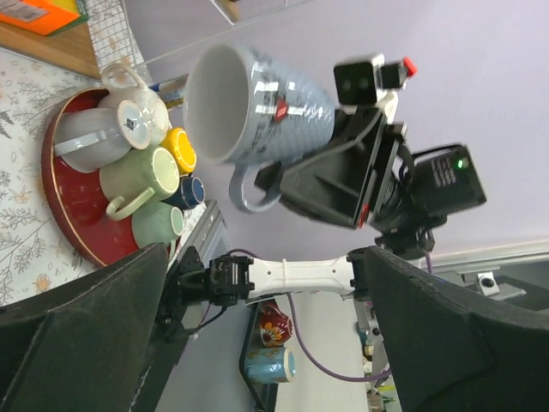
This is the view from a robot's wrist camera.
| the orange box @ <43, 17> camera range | 39 cm |
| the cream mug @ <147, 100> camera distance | 50 cm |
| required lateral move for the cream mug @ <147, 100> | Left |
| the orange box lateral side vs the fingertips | Left |
